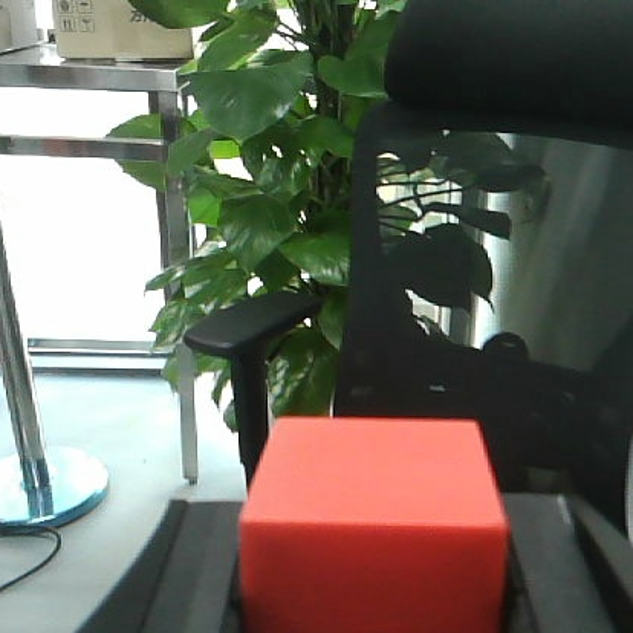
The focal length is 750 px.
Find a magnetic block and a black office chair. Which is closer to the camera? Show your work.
Magnetic block: pixel (372, 574), depth ≈ 8.4 cm
Black office chair: pixel (532, 291), depth ≈ 103.9 cm
Depths: 8.4 < 103.9
Closer: magnetic block
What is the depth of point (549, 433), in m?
1.032
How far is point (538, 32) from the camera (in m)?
0.924
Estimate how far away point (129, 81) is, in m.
1.427
